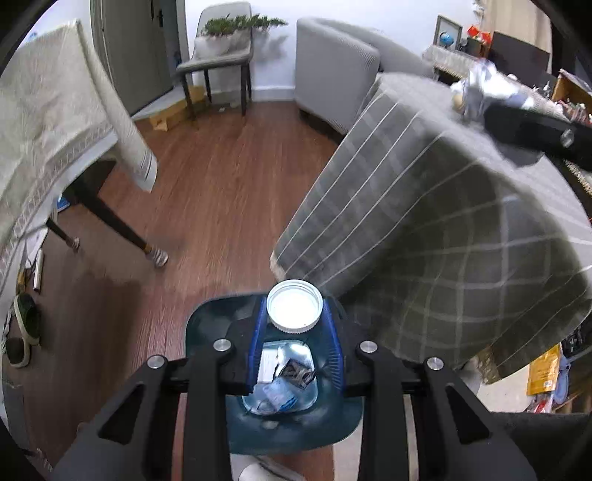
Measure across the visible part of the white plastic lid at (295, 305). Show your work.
True size ~ 3.1 cm
Edges: (295, 279), (295, 333)
Size in the image = 333 - 279 = 54 px
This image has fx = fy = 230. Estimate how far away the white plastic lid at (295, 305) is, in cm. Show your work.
Depth = focal length * true size / size in the image = 230 * 3.1 / 54 = 13.2 cm
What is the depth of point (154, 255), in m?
0.599
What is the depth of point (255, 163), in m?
0.942
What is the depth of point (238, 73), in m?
1.242
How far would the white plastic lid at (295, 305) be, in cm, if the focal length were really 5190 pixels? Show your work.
Depth = focal length * true size / size in the image = 5190 * 3.1 / 54 = 297.9 cm
